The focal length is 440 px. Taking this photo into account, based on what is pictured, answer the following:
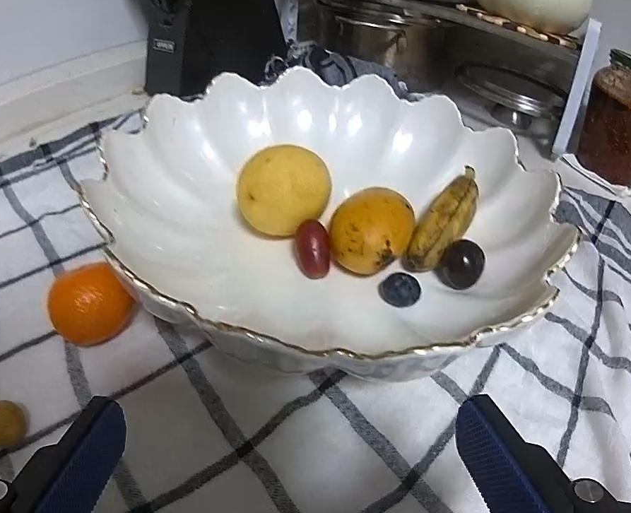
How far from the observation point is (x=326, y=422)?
0.192 meters

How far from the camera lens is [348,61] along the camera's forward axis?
0.498 metres

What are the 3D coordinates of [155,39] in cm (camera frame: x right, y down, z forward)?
(-17.8, -24.9, 42.9)

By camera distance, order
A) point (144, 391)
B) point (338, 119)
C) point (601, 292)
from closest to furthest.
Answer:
point (144, 391) → point (601, 292) → point (338, 119)

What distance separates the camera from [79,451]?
7.7 cm

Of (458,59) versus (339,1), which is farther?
(458,59)

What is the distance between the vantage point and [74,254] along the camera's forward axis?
263 millimetres

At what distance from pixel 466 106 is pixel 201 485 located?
536 millimetres

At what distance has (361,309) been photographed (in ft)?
0.779

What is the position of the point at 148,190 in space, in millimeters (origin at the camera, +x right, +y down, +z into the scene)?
(-107, -43, 263)

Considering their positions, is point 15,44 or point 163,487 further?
point 15,44

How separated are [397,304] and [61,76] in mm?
450

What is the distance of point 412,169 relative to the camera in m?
0.338

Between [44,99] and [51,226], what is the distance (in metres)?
0.233

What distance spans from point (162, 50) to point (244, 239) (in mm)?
293

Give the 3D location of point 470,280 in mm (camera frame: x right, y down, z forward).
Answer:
(90, 13, 241)

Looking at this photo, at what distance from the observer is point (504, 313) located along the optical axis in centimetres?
19.8

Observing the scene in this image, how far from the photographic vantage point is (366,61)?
1.639 ft

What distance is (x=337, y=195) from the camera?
327mm

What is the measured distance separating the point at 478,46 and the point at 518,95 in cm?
17.8

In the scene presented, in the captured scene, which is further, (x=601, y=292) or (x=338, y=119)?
(x=338, y=119)

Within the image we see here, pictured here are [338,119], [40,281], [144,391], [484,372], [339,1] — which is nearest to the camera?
[144,391]

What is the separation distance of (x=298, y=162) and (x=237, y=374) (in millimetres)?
121
